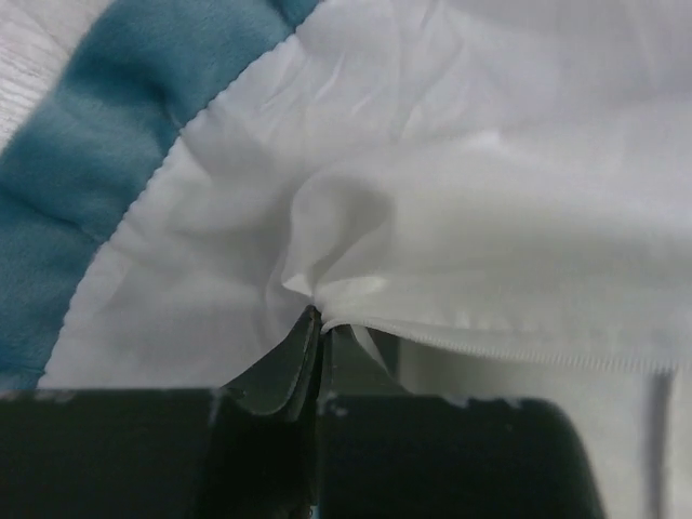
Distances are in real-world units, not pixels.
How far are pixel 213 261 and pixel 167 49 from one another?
0.07m

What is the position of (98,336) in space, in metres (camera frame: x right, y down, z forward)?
(-0.085, 0.025, 0.146)

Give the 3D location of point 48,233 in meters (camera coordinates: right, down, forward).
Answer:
(-0.095, -0.010, 0.136)

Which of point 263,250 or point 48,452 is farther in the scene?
point 263,250

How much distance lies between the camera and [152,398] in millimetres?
33

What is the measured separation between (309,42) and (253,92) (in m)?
0.03

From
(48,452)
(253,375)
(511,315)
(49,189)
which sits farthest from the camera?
(511,315)

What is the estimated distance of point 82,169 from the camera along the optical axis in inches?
5.30

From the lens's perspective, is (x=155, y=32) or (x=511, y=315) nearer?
(x=155, y=32)

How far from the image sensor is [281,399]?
7.0 centimetres

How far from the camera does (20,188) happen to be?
130 mm

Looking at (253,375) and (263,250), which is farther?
(263,250)

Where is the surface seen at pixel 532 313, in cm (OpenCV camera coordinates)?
(7.2, 1.9, 16.2)

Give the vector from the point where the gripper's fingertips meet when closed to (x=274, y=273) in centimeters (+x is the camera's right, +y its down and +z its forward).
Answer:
(-2.0, -1.4, 0.4)

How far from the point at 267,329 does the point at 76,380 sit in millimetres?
67

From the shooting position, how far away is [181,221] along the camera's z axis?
14.8cm

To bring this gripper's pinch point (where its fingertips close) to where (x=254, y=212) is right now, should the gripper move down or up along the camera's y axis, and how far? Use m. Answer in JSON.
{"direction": "up", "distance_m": 0.036}

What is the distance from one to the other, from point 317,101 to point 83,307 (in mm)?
110

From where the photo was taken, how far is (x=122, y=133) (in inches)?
5.51

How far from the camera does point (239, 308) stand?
152mm

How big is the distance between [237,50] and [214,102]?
0.02 metres

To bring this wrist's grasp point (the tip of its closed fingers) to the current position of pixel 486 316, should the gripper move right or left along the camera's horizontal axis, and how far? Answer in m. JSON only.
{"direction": "right", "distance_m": 0.059}

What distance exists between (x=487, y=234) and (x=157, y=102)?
126 millimetres

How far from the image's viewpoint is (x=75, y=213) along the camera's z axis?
13.8 cm

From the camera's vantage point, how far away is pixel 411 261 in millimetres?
151

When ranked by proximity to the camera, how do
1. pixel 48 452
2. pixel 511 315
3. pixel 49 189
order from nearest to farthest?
pixel 48 452, pixel 49 189, pixel 511 315

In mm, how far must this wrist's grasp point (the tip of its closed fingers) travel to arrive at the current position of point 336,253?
21
